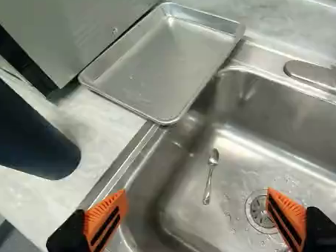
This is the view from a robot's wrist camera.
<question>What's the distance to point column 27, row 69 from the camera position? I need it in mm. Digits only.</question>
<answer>323</answer>
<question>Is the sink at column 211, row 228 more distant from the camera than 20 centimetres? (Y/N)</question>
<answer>Y</answer>
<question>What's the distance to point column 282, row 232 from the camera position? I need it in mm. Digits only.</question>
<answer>125</answer>
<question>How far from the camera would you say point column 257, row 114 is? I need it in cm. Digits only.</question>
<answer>44.1</answer>
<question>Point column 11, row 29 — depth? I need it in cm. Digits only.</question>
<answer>28.8</answer>
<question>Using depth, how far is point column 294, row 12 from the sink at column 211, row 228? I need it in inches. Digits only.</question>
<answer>20.8</answer>
